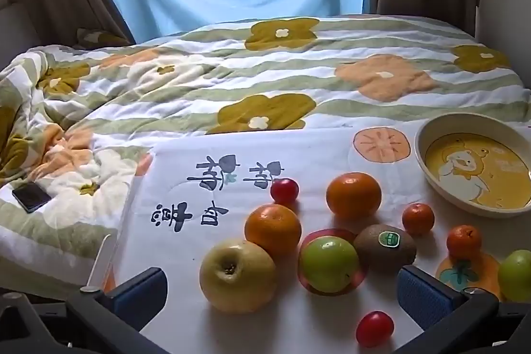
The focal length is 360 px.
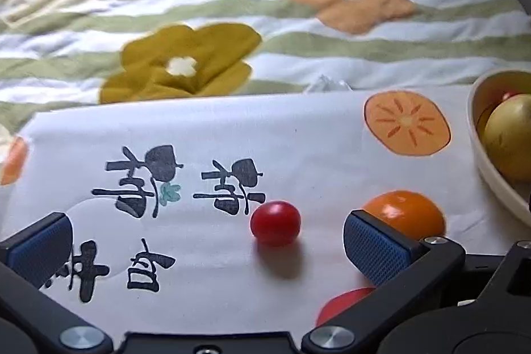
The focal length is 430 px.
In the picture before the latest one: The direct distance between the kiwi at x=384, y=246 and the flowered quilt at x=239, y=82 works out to 828 millimetres.
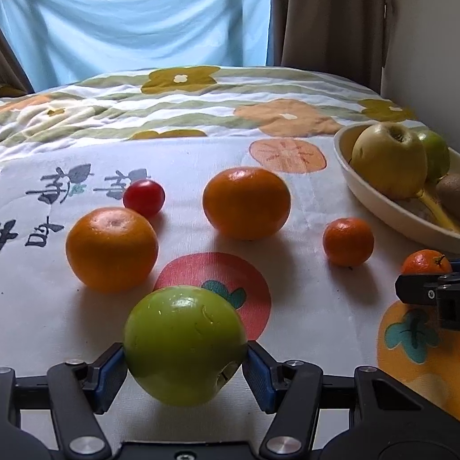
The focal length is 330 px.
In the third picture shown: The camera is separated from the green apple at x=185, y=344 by 118 millimetres.
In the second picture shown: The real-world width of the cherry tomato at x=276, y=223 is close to 34 millimetres.
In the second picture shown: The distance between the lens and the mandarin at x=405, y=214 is 233 millimetres.
